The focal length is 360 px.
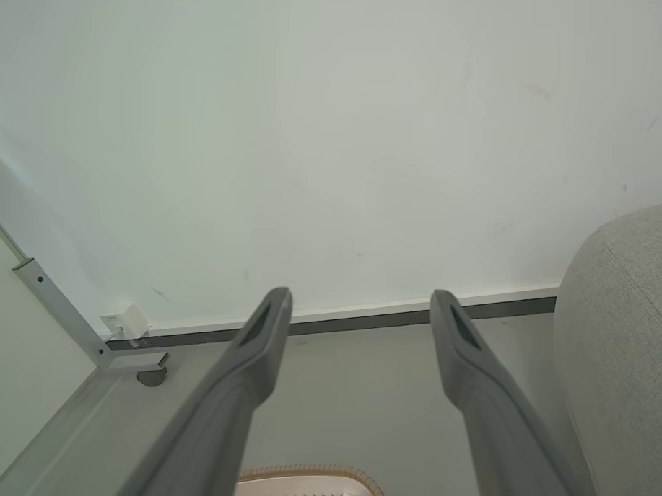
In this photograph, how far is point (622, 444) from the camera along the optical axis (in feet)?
0.80

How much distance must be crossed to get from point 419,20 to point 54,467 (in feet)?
3.61

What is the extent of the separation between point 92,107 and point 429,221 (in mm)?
658

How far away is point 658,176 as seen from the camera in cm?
50.9

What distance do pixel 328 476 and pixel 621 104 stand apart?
654 millimetres

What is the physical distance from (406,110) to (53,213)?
32.67 inches

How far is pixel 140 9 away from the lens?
0.59m

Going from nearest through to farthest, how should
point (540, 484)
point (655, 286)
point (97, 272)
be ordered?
point (540, 484) < point (655, 286) < point (97, 272)

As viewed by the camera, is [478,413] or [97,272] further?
[97,272]

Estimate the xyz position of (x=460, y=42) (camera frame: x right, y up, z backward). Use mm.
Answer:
(182, 291, -500)

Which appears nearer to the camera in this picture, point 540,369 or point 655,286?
point 655,286

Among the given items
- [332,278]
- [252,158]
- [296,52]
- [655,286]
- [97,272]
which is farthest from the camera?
[97,272]

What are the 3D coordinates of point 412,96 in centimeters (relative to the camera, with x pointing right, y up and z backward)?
(12.6, 23.4, -55.2)

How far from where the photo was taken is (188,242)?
32.07 inches

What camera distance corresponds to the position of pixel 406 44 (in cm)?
52.1

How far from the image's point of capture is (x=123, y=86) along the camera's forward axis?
66.5 centimetres

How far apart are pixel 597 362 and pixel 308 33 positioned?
0.57 m

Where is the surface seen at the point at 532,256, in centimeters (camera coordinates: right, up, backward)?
(37.7, -1.4, -62.9)

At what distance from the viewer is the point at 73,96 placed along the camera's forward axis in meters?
0.70

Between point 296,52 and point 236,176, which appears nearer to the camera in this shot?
point 296,52

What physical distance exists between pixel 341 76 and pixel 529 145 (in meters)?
0.32

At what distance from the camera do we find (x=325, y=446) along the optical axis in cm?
59.2

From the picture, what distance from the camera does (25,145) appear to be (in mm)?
785
